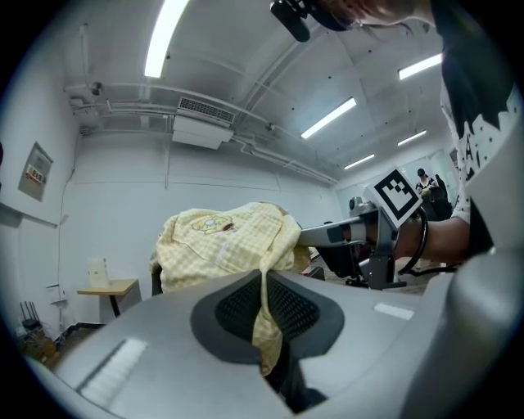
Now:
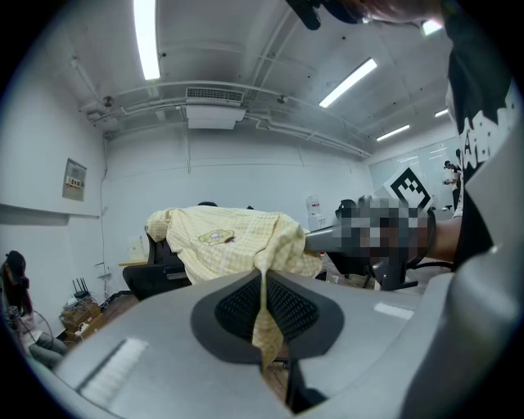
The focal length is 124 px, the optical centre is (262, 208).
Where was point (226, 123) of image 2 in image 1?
[212, 142]
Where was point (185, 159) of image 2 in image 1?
[163, 173]
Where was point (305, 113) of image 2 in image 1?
[285, 142]
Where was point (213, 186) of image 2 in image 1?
[191, 206]
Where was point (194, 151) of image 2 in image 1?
[174, 166]
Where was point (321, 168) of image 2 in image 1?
[296, 193]
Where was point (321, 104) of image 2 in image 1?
[302, 135]
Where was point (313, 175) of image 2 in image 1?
[289, 200]
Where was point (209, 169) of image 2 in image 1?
[188, 188]
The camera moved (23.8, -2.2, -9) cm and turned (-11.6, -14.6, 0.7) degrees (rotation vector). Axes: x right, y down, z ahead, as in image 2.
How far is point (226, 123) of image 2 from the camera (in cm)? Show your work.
Same point in image 1: (212, 142)
Lens distortion: too large to triangulate
Estimated depth ~ 202.1 cm
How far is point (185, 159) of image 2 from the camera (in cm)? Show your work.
Same point in image 1: (163, 173)
Lens distortion: too large to triangulate
Estimated depth ~ 198.6 cm
